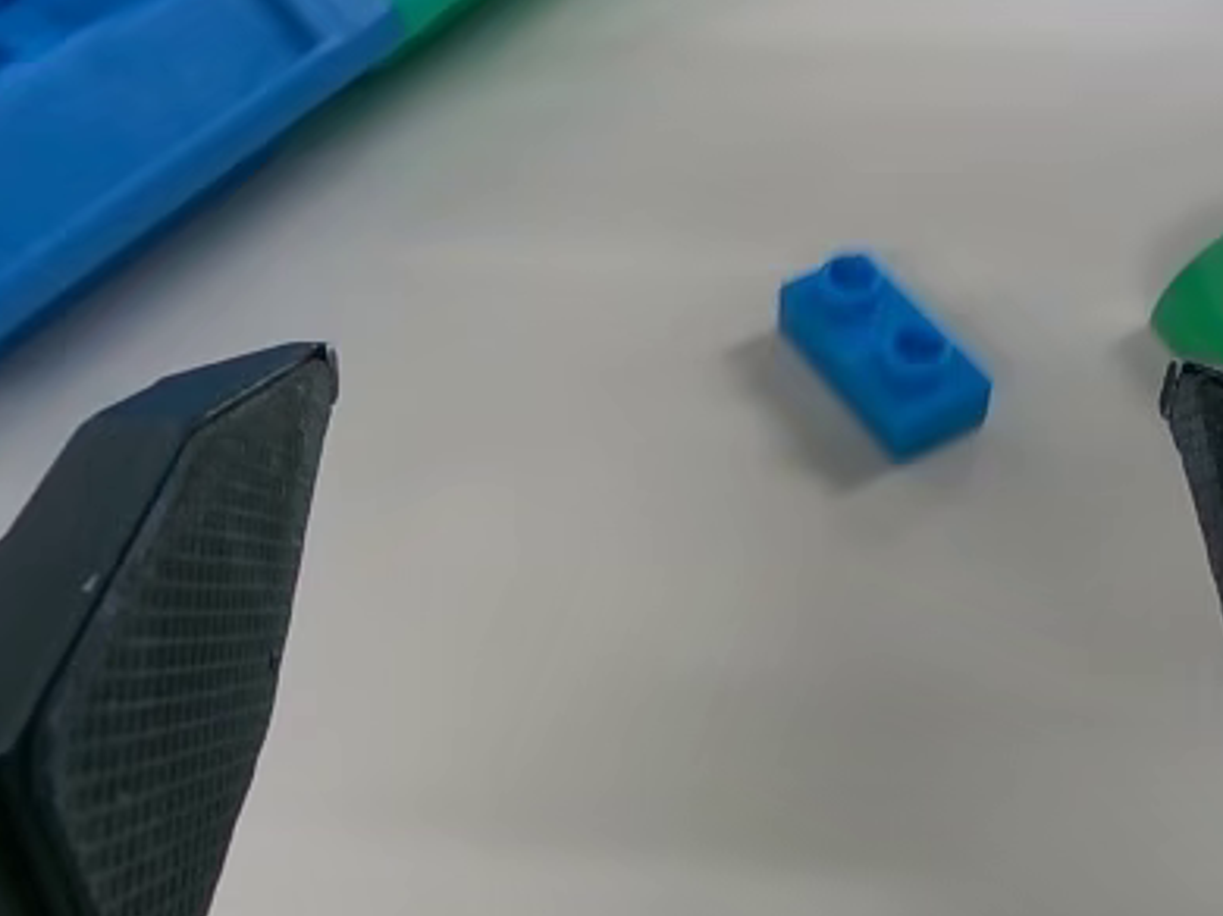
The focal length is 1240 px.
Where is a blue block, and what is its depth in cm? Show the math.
Location: (889, 359)
Edges: (813, 274), (954, 434)
Size in the image = sqrt((954 - 813)^2 + (434 - 274)^2) = 213 px
Actual size ≈ 3.0 cm
Depth = focal length * actual size / size in the image = 1240 * 3.0 / 213 = 17.5 cm
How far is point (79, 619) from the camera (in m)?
0.061
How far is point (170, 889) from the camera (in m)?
0.069
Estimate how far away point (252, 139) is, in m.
0.189
